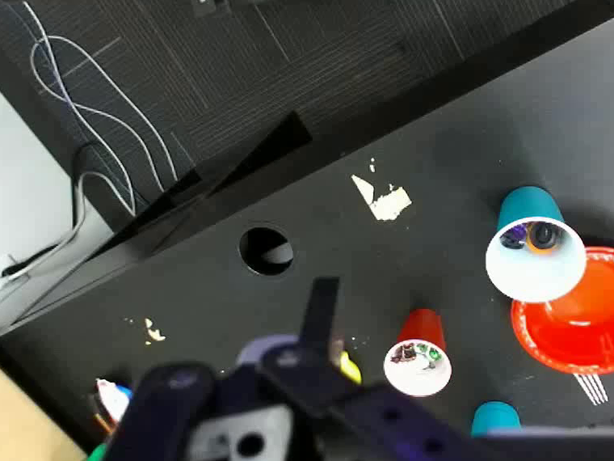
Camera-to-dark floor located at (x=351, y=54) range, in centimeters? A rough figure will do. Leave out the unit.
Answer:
141
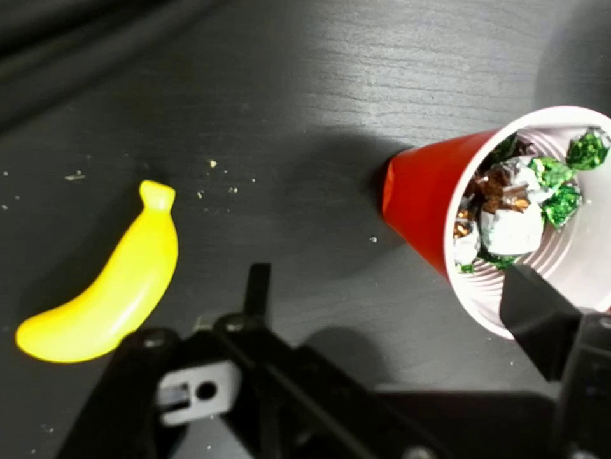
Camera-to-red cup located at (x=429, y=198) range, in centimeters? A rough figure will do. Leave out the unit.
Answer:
16
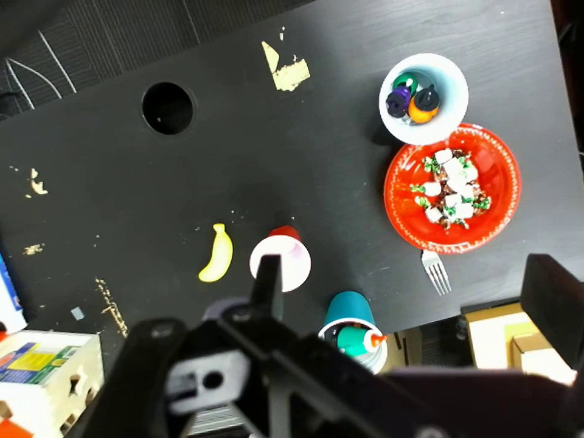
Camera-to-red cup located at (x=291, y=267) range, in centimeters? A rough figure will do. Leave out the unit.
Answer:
65
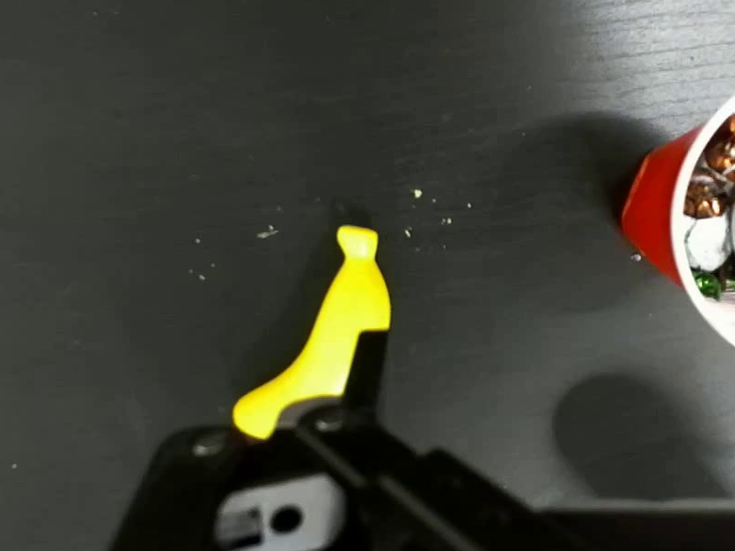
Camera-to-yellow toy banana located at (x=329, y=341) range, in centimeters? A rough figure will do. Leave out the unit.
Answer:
27
